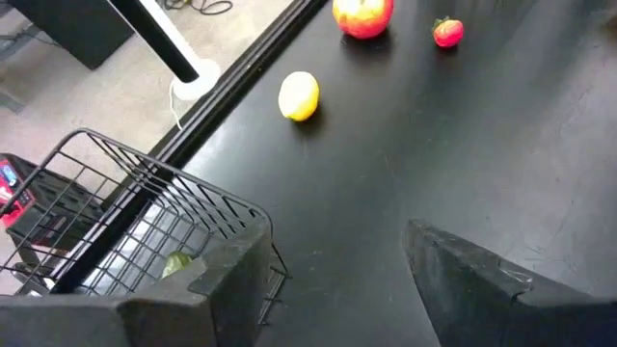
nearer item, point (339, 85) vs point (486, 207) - point (486, 207)
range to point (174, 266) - 13.3 in
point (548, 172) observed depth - 11.8 in
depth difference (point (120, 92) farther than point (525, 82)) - 65.6 in
